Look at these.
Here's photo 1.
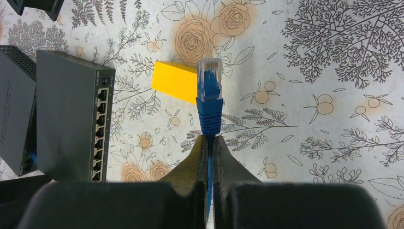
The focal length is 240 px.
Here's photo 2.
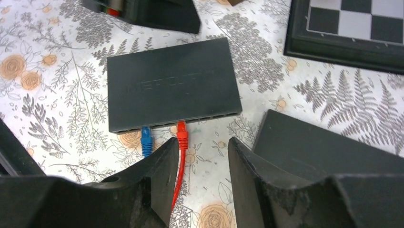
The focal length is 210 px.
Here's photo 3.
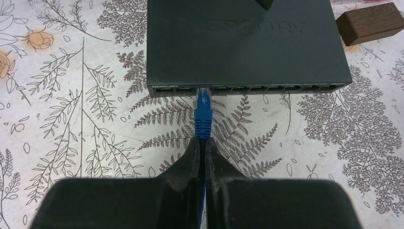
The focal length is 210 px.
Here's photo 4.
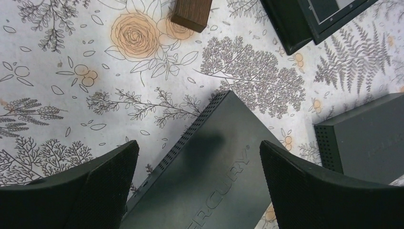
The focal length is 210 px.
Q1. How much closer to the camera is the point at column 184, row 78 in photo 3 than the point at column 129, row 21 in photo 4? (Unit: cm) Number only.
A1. 3.3

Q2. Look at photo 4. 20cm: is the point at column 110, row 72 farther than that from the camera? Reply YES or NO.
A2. NO

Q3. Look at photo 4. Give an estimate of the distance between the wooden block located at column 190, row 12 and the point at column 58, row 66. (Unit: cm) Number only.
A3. 11.2

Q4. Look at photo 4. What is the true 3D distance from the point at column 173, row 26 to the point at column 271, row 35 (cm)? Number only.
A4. 10.8

